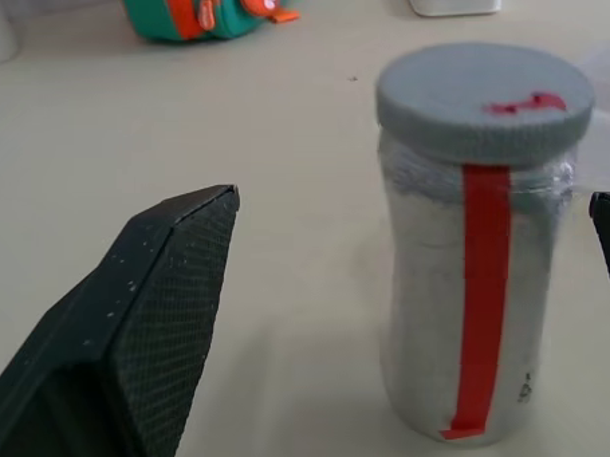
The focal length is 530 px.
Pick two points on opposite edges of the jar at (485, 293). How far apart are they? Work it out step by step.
Physical size ≈ 11.2 cm
Opposite edges: (485, 44), (485, 444)
Size in pixels = 444 - 44 = 400 px
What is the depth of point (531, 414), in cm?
15.8
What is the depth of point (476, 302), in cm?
12.5
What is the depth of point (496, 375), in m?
0.14
